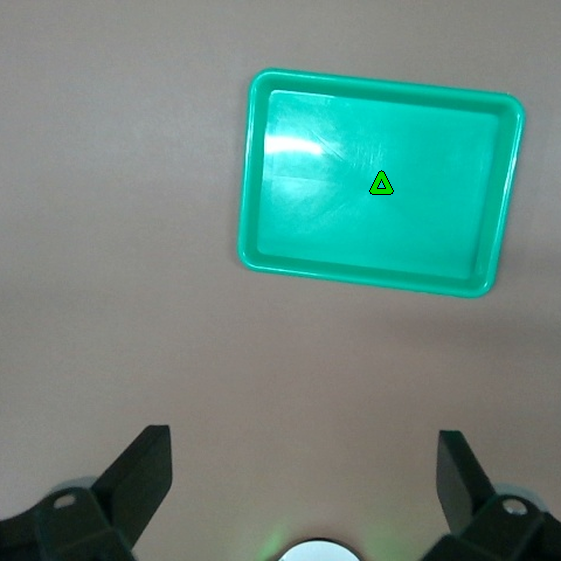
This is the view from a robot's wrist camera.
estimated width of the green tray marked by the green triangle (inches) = 13.3
